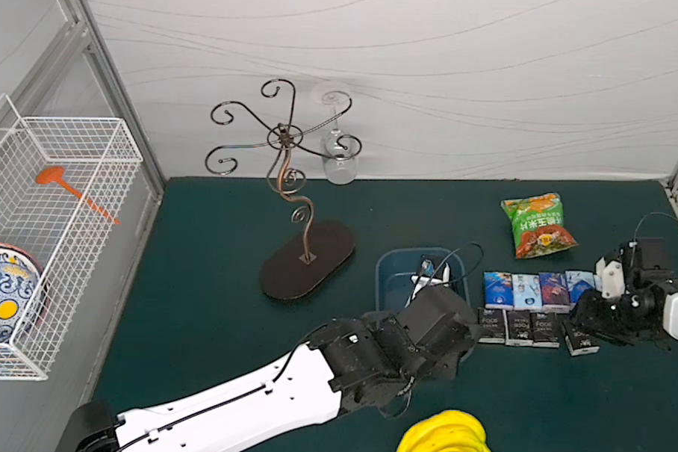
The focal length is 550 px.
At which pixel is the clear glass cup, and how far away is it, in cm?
(339, 167), 101.4 cm
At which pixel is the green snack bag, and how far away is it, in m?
(538, 226), 1.099 m
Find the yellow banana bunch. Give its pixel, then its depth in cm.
(458, 432), 82.2 cm
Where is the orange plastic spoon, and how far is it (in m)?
(54, 174), 0.798 m
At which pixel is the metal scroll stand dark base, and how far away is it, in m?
(286, 135), 0.862 m
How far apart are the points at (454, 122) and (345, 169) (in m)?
0.29
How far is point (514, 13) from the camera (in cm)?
96.3
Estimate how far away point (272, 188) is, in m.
0.78
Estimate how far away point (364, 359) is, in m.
0.52
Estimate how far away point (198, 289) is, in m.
1.05
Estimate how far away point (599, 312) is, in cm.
84.2
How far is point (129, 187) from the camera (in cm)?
78.7
